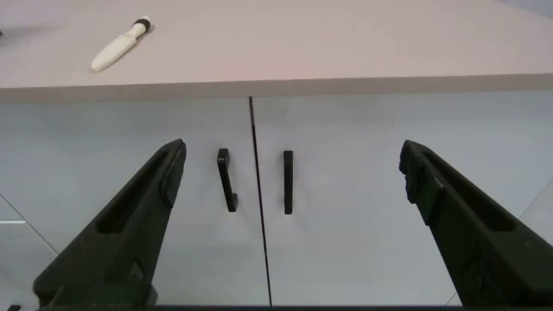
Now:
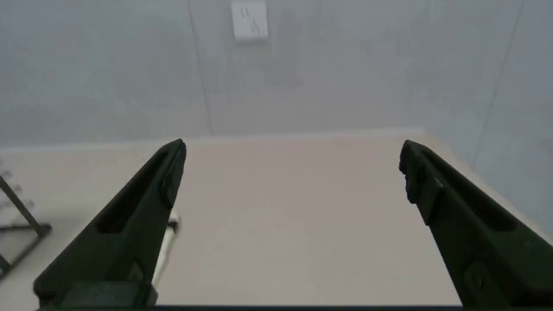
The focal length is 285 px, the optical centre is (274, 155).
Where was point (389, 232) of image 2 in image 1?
[389, 13]
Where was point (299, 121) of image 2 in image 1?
out of view
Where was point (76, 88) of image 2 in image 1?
out of view
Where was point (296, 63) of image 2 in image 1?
out of view
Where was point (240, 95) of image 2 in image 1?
out of view
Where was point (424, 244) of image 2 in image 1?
[427, 18]
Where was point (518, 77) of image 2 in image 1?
out of view
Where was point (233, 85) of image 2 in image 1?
out of view
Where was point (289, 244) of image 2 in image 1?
[277, 19]
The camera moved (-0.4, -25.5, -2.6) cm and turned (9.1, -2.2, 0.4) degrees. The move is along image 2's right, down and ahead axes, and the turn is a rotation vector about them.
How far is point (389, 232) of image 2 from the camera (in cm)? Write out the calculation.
Match in image 1: (389, 13)
Lens distortion: small
With the camera's turn undone = (389, 13) rotated by (-9.1, 2.2, -0.4) degrees = (393, 63)
Shift in y = 63 − 232 = -169 px
Pixels from centre = 63 − 155 = -92 px
Depth = (focal length × move down − pixels from centre × move ahead) ÷ shift = (285 × (-25.5) − (-92) × (-2.6)) ÷ (-169) = (-7267.5 − 239.2) ÷ (-169) = -7506.7 ÷ (-169) = 44.4 cm
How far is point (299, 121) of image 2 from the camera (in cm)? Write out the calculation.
Match in image 1: out of view, so can't triangulate
Depth by eye ≈ 80.3 cm
